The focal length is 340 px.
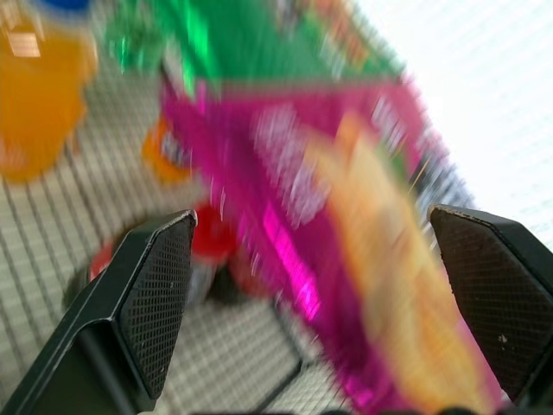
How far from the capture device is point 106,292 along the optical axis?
6.2 centimetres

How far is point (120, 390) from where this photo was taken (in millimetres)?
64

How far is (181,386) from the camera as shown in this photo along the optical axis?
0.828 feet

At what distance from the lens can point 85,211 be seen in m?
0.27

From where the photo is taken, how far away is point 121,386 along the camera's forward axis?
65 mm

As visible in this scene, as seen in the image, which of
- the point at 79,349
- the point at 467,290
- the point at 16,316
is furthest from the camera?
the point at 16,316

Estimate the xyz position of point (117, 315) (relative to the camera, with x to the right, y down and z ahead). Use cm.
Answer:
(-2.7, 1.9, 5.9)

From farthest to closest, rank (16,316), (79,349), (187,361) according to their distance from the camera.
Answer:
(187,361)
(16,316)
(79,349)

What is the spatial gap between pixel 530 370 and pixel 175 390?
0.24 meters

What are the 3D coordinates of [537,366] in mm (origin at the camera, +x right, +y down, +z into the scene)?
(51, 30, 64)

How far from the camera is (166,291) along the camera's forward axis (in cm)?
7.9

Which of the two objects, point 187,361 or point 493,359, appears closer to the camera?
point 493,359

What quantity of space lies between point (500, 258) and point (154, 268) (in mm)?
74

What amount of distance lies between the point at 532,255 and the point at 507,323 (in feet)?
0.05

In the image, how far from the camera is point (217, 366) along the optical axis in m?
0.28

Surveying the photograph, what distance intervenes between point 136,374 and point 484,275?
0.08 m

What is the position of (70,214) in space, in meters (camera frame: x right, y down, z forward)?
(-0.152, 0.006, 0.256)

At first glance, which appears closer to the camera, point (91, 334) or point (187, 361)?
point (91, 334)

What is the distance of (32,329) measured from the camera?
0.21 metres

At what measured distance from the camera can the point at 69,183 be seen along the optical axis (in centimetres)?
26.6

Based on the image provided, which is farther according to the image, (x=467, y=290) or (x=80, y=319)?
(x=467, y=290)
